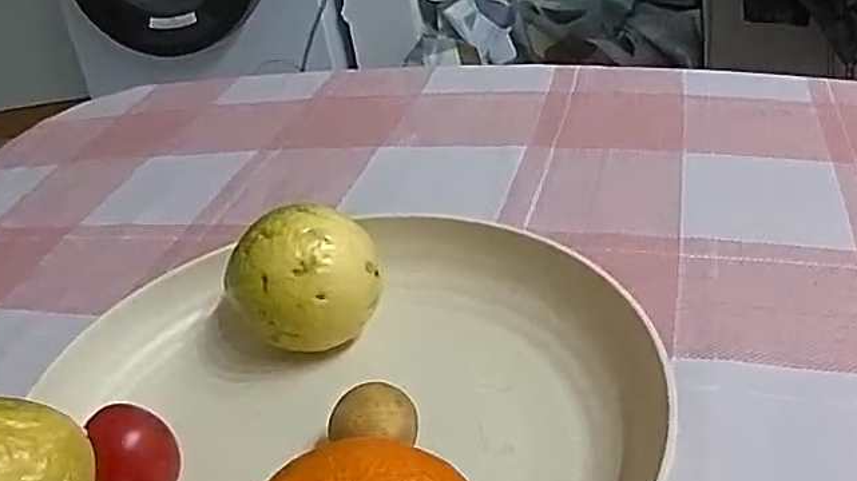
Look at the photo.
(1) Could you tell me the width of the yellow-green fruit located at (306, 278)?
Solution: 4.9 centimeters.
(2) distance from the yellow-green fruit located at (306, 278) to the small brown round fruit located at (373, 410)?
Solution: 5.6 centimeters.
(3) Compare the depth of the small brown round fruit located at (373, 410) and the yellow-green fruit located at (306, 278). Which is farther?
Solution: The yellow-green fruit.
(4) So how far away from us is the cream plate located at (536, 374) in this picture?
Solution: 24.0 centimeters.
